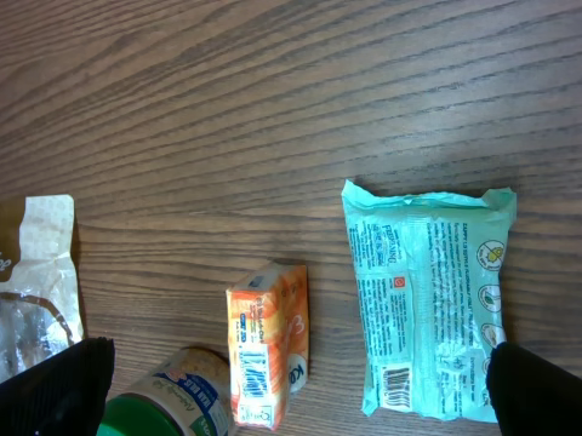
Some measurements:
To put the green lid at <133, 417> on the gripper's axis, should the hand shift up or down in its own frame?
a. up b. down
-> b
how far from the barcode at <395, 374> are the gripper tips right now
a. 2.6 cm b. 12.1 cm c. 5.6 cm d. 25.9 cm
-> b
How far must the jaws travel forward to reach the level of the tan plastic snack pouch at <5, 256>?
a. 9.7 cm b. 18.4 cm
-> b
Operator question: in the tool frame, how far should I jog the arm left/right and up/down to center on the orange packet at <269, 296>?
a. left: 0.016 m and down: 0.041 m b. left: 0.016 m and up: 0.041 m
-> a
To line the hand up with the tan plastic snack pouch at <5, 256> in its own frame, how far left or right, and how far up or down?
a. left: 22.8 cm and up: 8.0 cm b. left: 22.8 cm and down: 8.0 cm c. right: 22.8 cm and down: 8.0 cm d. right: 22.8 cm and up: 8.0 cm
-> b
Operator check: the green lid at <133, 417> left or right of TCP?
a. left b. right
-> a
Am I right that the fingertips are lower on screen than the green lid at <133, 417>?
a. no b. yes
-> a
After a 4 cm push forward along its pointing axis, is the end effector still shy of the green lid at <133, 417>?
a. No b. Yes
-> b
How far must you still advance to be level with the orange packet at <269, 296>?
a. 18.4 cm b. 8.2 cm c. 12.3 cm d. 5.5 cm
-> b
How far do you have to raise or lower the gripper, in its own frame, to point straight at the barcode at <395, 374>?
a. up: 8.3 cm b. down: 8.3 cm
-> b
